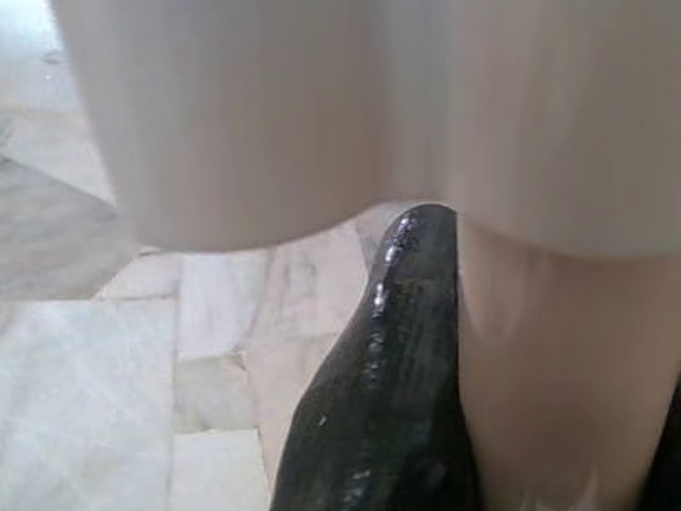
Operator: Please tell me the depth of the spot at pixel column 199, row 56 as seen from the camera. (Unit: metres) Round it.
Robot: About 0.06 m
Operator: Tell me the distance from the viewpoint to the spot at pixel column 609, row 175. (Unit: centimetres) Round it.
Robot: About 6 cm
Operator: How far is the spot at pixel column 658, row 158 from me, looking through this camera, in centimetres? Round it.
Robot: About 6 cm
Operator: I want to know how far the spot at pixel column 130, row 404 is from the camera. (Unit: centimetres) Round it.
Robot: About 91 cm
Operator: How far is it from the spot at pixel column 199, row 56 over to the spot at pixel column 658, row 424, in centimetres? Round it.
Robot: About 5 cm
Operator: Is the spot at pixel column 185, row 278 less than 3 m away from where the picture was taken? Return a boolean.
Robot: True
